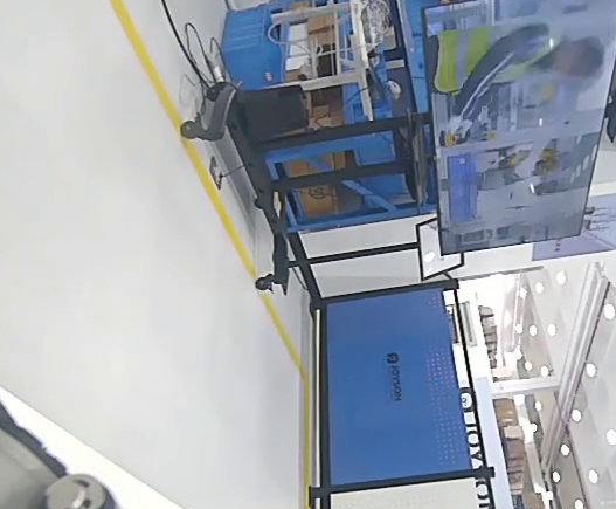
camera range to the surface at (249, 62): 3.25 m.
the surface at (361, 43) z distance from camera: 3.04 m.
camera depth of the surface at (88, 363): 1.61 m.
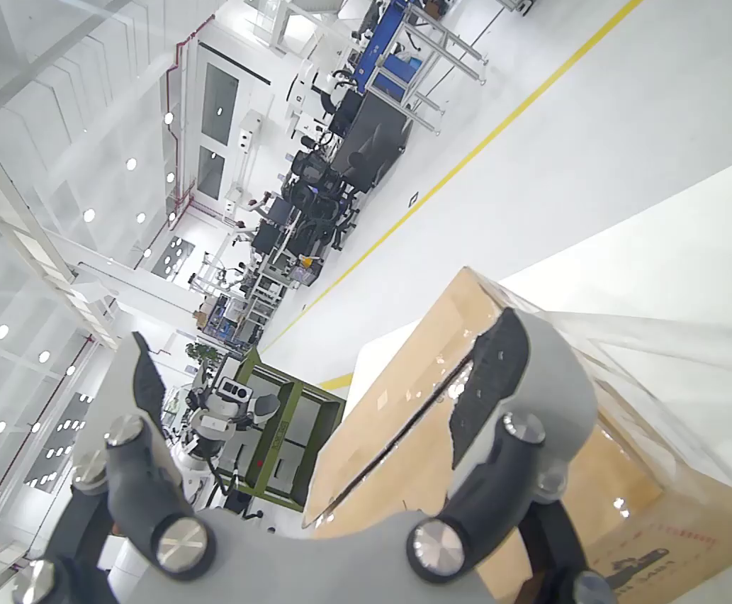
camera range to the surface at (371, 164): 3.95 m.
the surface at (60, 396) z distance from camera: 5.18 m.
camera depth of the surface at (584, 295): 0.41 m.
